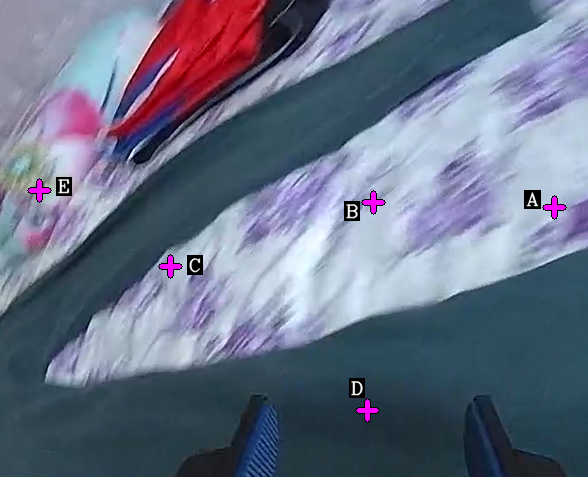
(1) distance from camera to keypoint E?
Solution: 24.3 in.
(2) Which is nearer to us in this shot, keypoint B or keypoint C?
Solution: Keypoint B.
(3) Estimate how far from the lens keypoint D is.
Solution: 6.3 in.
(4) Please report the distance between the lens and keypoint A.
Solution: 6.7 in.
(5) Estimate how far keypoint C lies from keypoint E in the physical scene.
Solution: 14.4 in.
